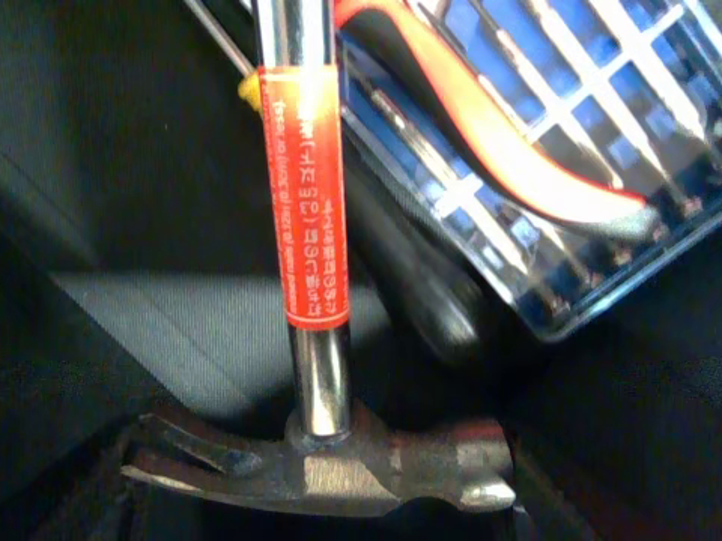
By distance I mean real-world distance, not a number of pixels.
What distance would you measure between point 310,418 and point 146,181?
3.34 inches

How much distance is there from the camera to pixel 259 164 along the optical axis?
0.13 metres

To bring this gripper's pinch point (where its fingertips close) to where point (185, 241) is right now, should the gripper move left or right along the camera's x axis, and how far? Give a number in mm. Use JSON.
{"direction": "left", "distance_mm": 41}

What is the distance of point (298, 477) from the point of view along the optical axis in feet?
0.27

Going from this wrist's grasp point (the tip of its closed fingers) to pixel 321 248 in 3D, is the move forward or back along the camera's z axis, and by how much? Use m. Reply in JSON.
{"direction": "back", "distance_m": 0.030}

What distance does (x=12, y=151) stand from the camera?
0.408ft

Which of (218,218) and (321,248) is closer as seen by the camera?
(321,248)

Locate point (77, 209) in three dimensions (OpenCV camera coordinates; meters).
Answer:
(-0.078, -0.017, 0.129)

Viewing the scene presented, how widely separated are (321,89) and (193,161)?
79mm

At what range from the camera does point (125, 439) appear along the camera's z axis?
74mm

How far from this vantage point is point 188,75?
0.12 m

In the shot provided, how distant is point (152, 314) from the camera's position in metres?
0.14

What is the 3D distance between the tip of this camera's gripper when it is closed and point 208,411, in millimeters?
66

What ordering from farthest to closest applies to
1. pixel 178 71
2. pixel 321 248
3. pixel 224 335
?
pixel 224 335 → pixel 178 71 → pixel 321 248

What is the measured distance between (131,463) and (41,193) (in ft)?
0.30

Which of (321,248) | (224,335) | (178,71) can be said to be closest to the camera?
(321,248)

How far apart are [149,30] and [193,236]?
5.3 cm

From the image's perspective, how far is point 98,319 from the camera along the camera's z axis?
13.8 cm

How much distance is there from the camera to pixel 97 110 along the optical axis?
0.402ft

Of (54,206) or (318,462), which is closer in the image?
(318,462)

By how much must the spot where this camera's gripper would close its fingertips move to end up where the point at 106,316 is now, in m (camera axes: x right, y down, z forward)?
(-0.067, -0.020, 0.043)

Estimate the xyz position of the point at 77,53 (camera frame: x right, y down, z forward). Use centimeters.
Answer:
(-7.2, -5.5, 11.9)

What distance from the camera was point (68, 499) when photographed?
0.192 feet

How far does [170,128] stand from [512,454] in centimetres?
10.9

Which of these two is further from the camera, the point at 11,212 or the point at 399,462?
the point at 11,212

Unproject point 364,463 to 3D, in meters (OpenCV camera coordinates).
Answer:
(0.001, 0.032, 0.081)

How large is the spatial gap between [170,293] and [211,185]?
34 mm
